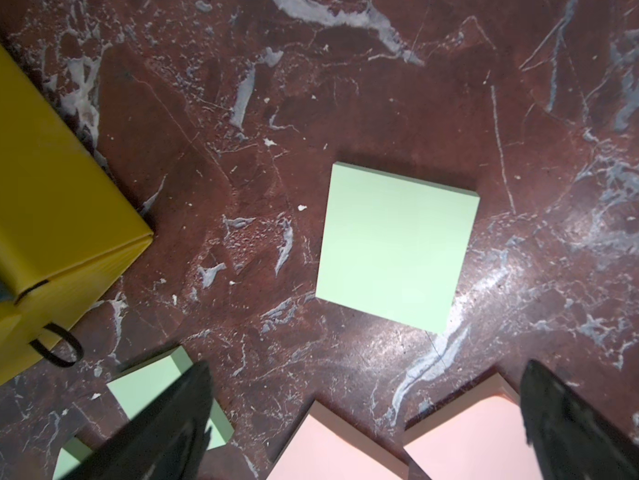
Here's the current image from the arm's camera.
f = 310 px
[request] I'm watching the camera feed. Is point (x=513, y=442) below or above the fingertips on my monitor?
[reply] In the image, point (x=513, y=442) is below the fingertips.
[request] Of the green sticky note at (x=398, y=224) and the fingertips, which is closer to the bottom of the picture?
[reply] The fingertips are closer to the bottom edge than the green sticky note at (x=398, y=224).
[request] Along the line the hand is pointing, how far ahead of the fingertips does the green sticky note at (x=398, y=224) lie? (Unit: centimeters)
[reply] 8.2 cm along the approach axis.
